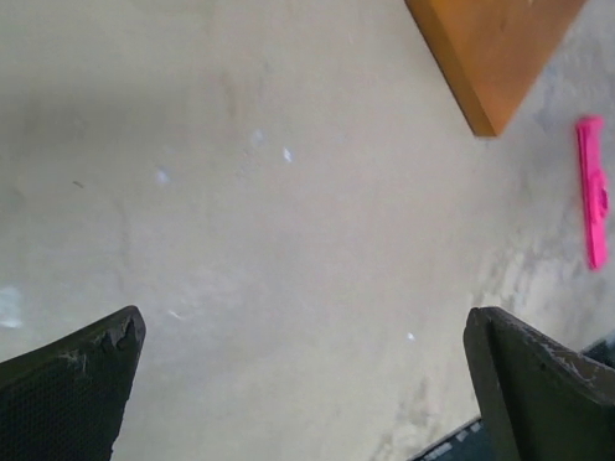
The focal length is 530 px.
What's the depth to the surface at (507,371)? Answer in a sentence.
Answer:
The surface at (507,371) is at a depth of 12.6 cm.
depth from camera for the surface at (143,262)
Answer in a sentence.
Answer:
Measured from the camera, the surface at (143,262) is 25.2 cm away.
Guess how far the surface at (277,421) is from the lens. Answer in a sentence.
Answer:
The surface at (277,421) appears at a camera distance of 31.1 cm.
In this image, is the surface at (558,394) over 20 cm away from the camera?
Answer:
No
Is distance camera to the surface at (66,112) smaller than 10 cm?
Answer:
No
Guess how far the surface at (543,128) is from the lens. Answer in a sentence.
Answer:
Looking through the camera, the surface at (543,128) is about 44.7 cm away.
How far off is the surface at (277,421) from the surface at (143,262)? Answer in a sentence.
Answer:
The segment joining the surface at (143,262) and the surface at (277,421) has a length of 12.7 cm.
